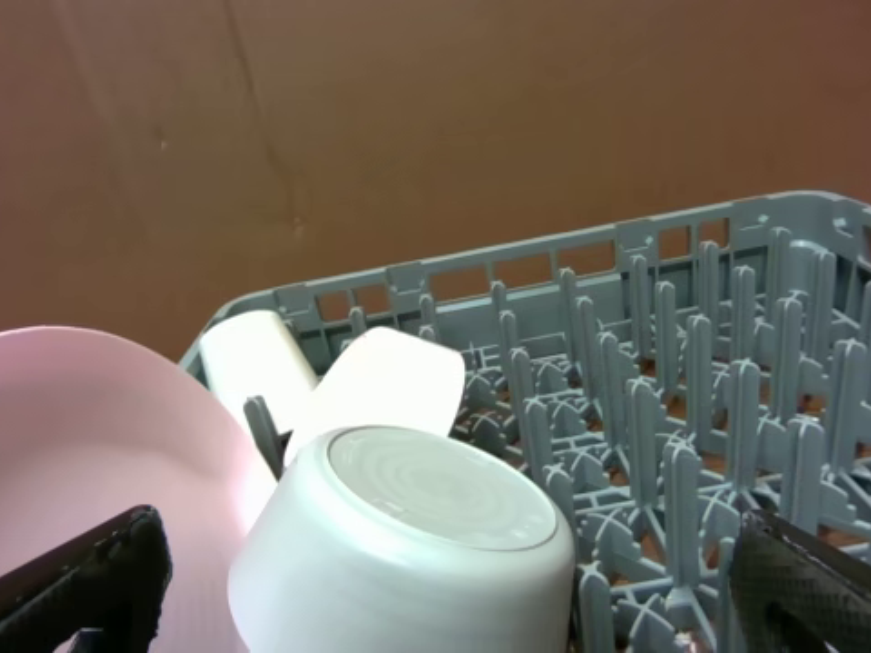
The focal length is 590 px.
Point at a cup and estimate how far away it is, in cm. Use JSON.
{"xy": [405, 555], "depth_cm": 15.9}
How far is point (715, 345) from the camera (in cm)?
43.6
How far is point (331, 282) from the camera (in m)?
0.488
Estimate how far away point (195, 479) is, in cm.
26.1
